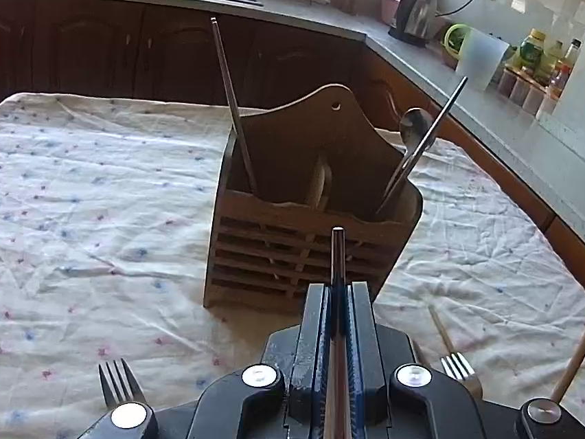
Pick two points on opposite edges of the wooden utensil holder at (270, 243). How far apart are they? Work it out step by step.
Real size ≈ 14.8 cm
Edge pixels: (217, 189), (420, 209)
Size in pixels = √((420 - 217)² + (209 - 189)²) = 204 px
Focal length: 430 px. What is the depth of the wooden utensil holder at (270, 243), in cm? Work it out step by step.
Distance = focal length · real size / size in pixels = 430 · 14.8 / 204 = 31.2 cm
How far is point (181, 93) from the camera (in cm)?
128.4
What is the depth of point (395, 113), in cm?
116.8
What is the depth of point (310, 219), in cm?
29.7
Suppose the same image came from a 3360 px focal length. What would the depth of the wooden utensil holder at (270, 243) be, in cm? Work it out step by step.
Distance = focal length · real size / size in pixels = 3360 · 14.8 / 204 = 243.8 cm
